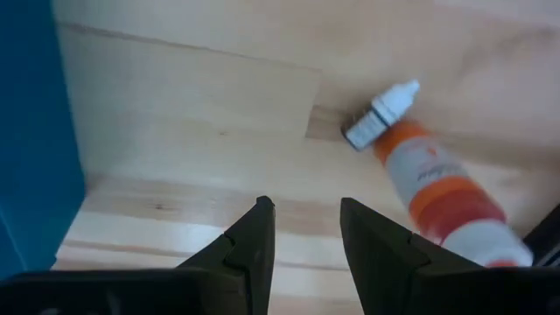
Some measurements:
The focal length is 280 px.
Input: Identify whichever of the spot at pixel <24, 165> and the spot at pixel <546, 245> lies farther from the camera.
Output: The spot at pixel <546, 245>.
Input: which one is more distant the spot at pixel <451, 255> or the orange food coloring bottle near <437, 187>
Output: The orange food coloring bottle near <437, 187>.
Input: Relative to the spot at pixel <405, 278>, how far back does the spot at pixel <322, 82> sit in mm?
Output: 101 mm.
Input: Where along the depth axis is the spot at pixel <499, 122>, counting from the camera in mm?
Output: 179 mm.
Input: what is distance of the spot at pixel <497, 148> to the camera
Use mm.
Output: 190 mm.
